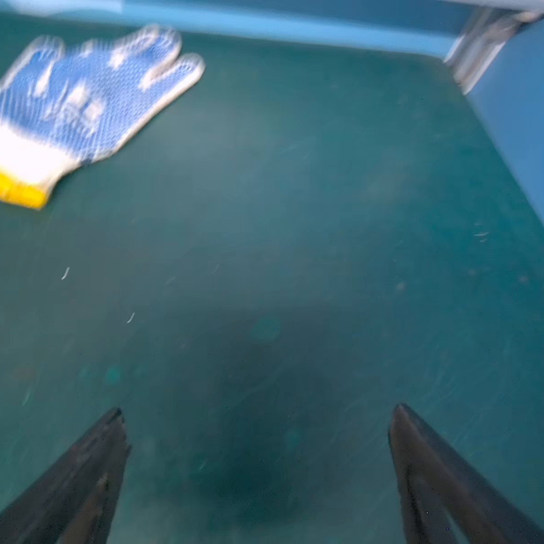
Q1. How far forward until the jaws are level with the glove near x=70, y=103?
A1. The forward offset of the glove near x=70, y=103 from the gripper's fingertips along the approach axis is 20.7 centimeters.

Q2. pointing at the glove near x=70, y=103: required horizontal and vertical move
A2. The planar move that aligns the end effector with the glove near x=70, y=103 is 14.7 centimeters to the left and 8.1 centimeters up.

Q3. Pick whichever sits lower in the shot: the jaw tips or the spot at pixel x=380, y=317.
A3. In the shot, the jaw tips appear lower than the spot at pixel x=380, y=317.

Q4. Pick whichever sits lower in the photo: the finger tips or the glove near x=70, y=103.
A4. In the photo, the finger tips appear lower than the glove near x=70, y=103.

